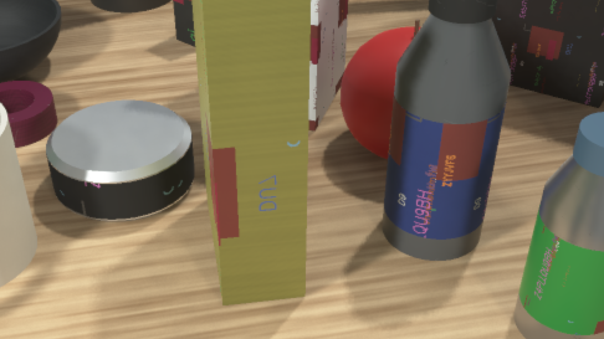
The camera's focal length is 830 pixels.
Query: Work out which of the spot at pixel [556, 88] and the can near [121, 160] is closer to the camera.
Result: the can near [121, 160]
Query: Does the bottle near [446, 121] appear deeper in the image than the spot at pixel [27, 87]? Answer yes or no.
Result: no
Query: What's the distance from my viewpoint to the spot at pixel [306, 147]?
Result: 36.5 cm
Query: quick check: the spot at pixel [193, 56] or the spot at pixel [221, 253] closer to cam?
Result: the spot at pixel [221, 253]
